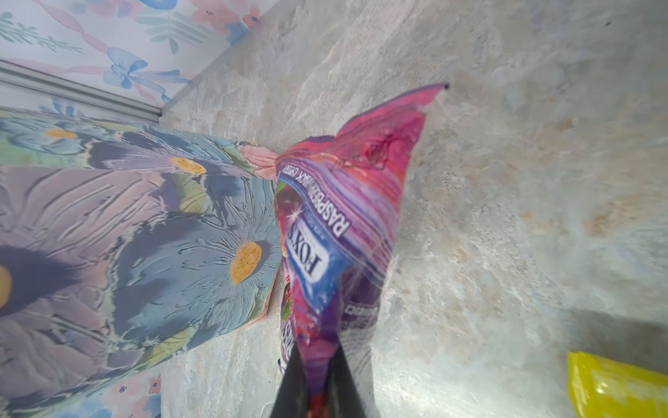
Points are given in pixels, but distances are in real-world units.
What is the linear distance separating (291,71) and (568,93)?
0.281 meters

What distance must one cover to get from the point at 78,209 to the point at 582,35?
0.310 metres

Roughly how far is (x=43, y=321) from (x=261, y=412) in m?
0.329

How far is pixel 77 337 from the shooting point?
4.47 inches

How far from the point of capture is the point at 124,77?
51.4cm

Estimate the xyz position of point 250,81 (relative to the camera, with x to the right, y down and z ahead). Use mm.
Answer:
(-130, -184, 384)

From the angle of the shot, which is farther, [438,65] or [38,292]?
[438,65]

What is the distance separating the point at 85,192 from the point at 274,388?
1.040 ft

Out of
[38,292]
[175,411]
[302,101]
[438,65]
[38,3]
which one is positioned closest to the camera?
[38,292]

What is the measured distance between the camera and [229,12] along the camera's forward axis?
0.388m

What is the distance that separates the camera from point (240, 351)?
0.379 meters

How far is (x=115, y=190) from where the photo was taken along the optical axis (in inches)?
5.32

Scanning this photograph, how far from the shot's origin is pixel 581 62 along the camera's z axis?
0.173 m

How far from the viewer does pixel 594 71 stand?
0.169 metres

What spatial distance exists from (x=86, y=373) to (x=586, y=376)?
0.863 feet

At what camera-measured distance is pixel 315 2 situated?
310 millimetres

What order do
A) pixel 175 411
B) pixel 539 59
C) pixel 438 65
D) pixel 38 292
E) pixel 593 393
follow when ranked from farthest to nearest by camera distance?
pixel 175 411
pixel 438 65
pixel 539 59
pixel 593 393
pixel 38 292

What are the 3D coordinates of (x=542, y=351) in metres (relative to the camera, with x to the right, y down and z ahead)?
(0.138, 0.088, 0.175)

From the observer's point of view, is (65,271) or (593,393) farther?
(593,393)

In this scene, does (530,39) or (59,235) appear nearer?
(59,235)

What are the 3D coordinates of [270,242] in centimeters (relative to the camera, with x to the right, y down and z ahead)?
(-6.1, 3.0, 23.6)

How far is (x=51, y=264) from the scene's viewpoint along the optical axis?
0.348 ft
